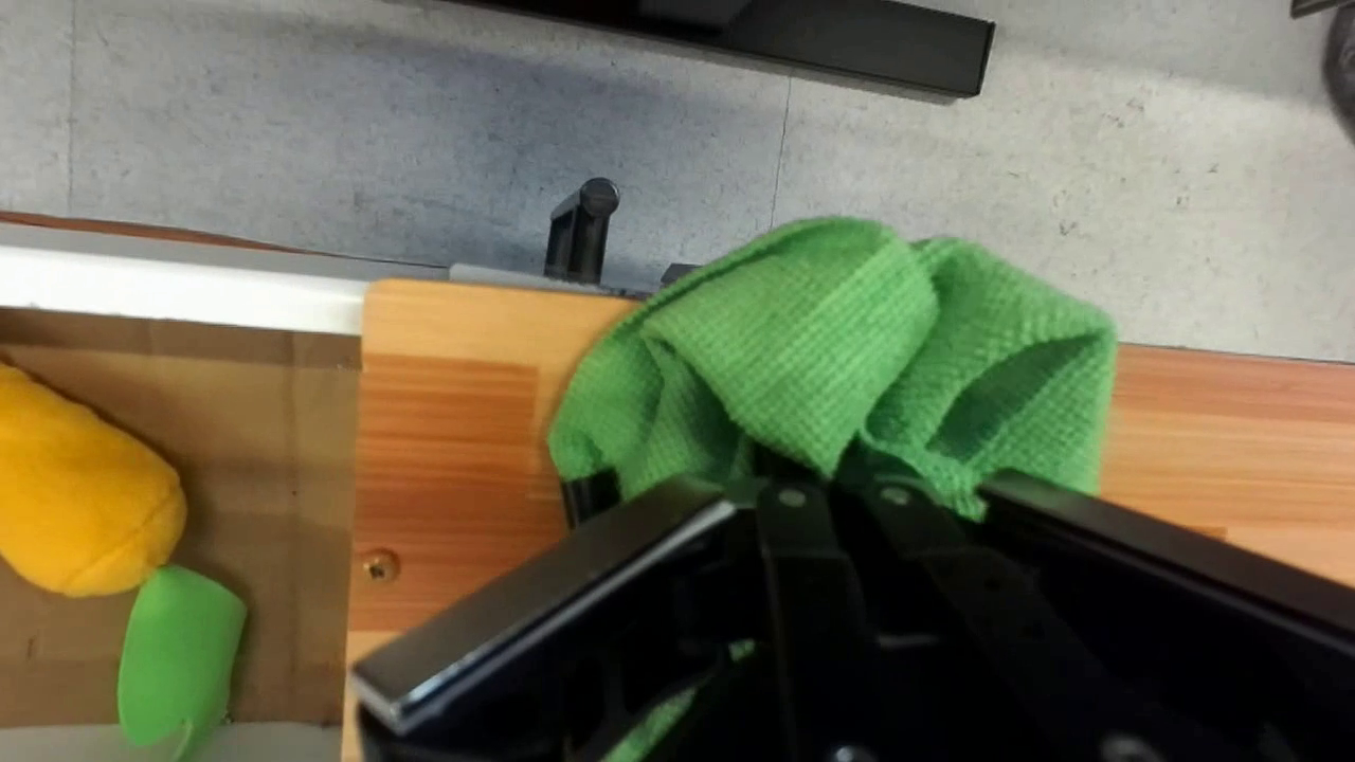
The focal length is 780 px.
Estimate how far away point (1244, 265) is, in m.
0.876
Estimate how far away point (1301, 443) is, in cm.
21.6
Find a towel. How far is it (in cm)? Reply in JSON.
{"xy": [805, 339], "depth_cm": 13.8}
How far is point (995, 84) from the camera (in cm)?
78.9
